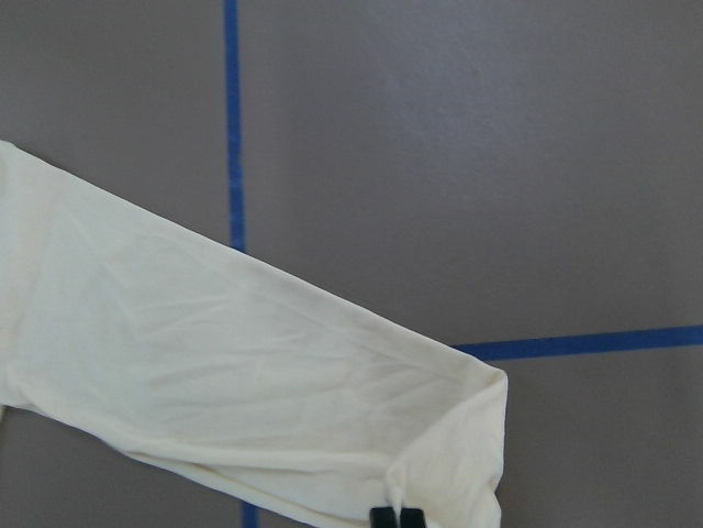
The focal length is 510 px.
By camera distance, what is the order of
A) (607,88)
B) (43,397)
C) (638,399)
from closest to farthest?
(638,399) < (607,88) < (43,397)

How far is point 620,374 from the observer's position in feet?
0.89

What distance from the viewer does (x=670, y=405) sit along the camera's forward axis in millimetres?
266

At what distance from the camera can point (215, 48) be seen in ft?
1.16

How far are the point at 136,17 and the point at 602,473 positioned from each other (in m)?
0.42

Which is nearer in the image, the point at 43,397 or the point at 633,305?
the point at 633,305

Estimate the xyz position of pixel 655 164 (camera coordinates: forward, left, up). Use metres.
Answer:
(0.287, -0.171, 0.055)

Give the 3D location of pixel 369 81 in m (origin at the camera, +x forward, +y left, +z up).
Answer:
(0.327, -0.011, 0.116)

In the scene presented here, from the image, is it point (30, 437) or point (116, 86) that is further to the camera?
point (116, 86)

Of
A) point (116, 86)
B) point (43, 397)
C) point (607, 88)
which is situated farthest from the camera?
point (116, 86)

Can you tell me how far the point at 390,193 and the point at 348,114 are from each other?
0.06 metres

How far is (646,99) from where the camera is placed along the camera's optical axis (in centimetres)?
29.4

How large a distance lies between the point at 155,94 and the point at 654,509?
393mm

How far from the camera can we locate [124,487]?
312 mm

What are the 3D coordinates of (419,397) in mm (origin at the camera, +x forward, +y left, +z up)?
(281, -37, -75)

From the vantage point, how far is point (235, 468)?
293 mm

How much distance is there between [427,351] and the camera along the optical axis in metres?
0.28

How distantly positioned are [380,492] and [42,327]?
0.802ft

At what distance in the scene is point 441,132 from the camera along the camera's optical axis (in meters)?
0.31

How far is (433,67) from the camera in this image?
32.1 cm

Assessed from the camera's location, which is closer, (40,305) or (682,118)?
(682,118)

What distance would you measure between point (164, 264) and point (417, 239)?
162mm

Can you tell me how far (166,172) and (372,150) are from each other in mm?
141
